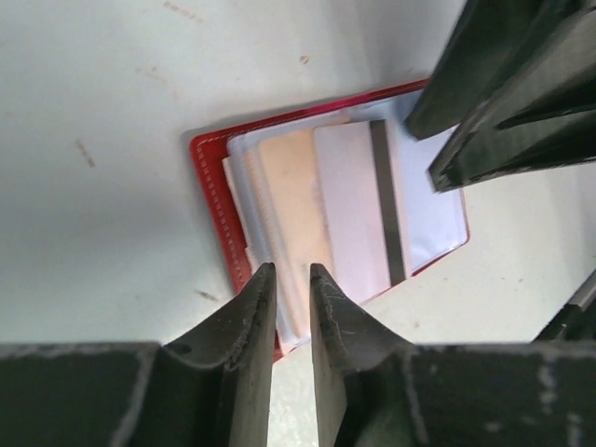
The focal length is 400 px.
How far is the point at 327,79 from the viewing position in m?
0.195

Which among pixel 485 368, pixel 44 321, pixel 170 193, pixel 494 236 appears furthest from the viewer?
pixel 494 236

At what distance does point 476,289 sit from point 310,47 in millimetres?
191

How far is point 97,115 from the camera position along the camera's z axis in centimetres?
14.1

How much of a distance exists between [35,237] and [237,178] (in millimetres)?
74

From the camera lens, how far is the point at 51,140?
0.134 metres

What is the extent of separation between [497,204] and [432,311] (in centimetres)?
9.6

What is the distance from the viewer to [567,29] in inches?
5.04

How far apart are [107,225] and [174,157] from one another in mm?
36

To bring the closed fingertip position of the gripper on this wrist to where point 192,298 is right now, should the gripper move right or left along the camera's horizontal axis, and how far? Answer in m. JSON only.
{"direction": "left", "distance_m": 0.041}

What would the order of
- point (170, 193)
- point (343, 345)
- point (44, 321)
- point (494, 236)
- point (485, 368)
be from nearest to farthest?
point (485, 368) < point (343, 345) < point (44, 321) < point (170, 193) < point (494, 236)

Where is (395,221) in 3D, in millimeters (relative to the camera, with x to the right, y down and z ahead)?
(51, -1, 209)

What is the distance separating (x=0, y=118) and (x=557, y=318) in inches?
15.81

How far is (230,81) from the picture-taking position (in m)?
0.168

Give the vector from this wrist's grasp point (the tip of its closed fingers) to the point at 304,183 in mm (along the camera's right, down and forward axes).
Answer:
(5, -36, 26)

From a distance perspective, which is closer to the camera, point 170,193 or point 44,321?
point 44,321

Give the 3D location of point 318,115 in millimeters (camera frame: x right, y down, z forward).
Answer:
(10, -50, 186)

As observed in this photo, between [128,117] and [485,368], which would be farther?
[128,117]

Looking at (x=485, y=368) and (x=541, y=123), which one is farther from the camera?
(x=541, y=123)

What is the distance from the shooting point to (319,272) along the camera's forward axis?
13.2 centimetres

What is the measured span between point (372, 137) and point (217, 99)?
0.255 feet

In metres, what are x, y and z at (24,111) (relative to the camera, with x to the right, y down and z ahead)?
(-0.089, -0.037, 0.129)

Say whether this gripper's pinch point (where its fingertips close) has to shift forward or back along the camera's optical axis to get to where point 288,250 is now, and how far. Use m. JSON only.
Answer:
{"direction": "forward", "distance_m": 0.024}

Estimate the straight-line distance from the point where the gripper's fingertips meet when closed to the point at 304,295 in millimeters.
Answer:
37

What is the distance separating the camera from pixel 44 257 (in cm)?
13.4

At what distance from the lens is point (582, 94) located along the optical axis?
0.147 m

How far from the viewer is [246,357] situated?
6.8cm
